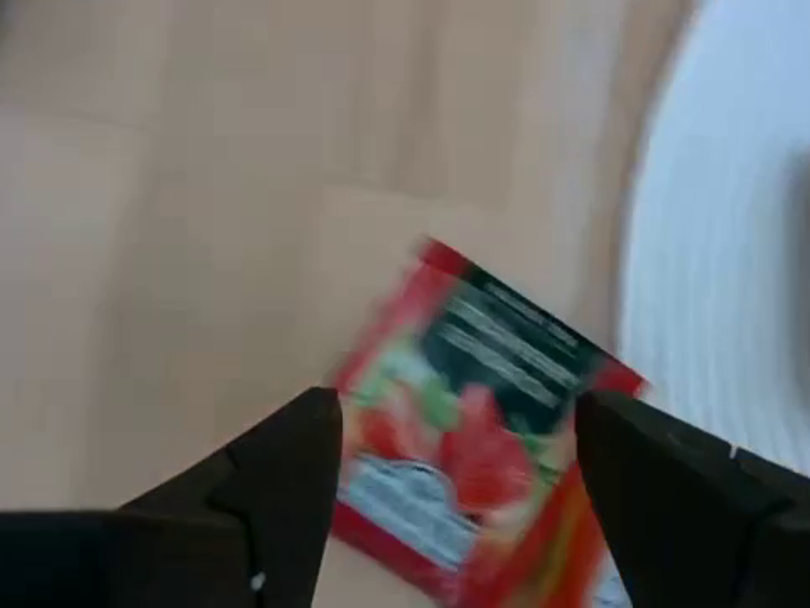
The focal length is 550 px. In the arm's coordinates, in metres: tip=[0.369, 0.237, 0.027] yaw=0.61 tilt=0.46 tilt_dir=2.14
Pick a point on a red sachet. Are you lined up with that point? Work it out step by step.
Red sachet: at (471, 424)
Where the gripper would land: (448, 392)
Error right in the image ≈ 0.006 m
Error up in the image ≈ -0.008 m
Image right, in the arm's axes = (cos(yaw), sin(yaw)) = (cos(0.61), sin(0.61)) = (0.820, 0.573)
Image up, in the arm's axes = (-sin(yaw), cos(yaw)) = (-0.573, 0.820)
Move = error right × image right + error up × image up = 0.006 × (0.820, 0.573) + (-0.008) × (-0.573, 0.820) = (0.010, -0.003) m
New position = tip + move = (0.369, 0.237) + (0.010, -0.003) = (0.379, 0.234) m
Distance to move = √(0.010² + (-0.003)²) = 0.010 m
Lined up (within 0.02 m)? 0.010 < 0.02, so yes
